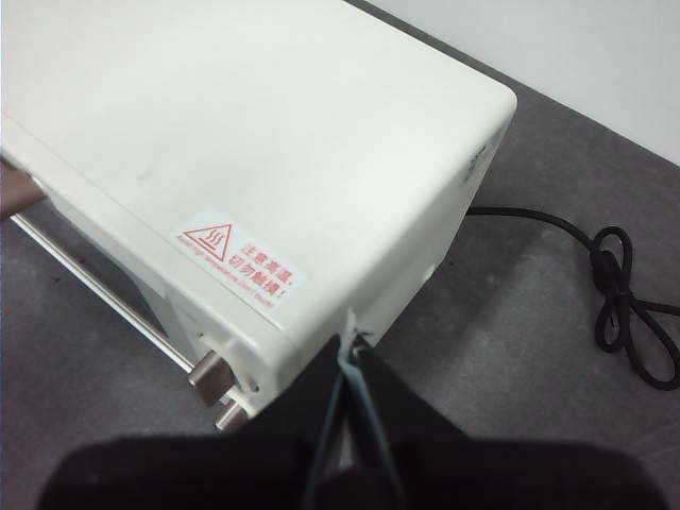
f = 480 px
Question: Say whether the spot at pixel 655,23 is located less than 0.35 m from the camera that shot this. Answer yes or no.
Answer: no

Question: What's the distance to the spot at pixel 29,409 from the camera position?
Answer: 0.34 m

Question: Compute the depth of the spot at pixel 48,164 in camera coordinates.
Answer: 0.21 m

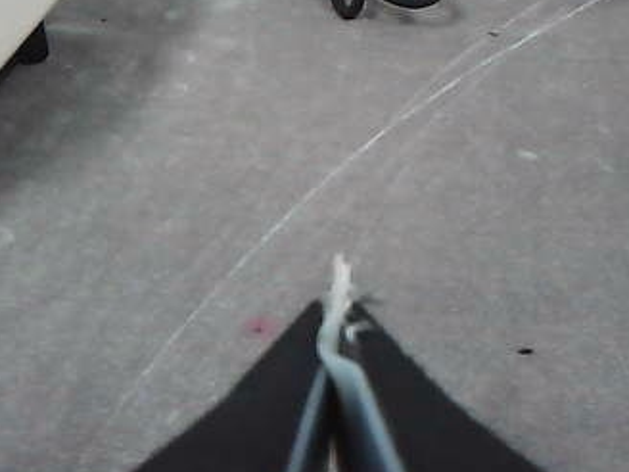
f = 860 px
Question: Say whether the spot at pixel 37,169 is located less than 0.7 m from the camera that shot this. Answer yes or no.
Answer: yes

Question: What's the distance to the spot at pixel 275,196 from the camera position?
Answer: 0.36 m

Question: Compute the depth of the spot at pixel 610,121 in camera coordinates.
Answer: 0.40 m

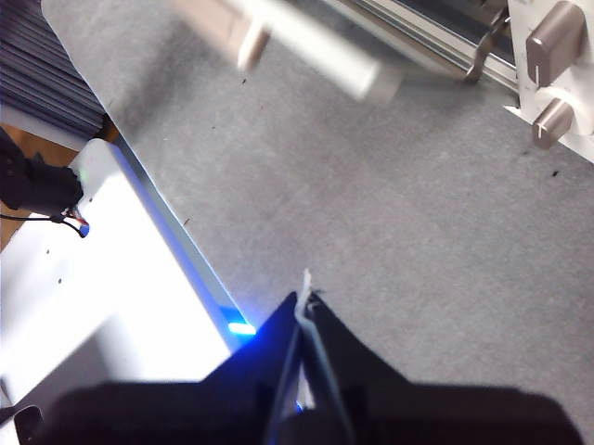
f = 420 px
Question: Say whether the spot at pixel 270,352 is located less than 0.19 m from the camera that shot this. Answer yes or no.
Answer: yes

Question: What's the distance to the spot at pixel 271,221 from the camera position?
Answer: 0.39 m

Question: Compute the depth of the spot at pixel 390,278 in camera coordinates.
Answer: 0.33 m

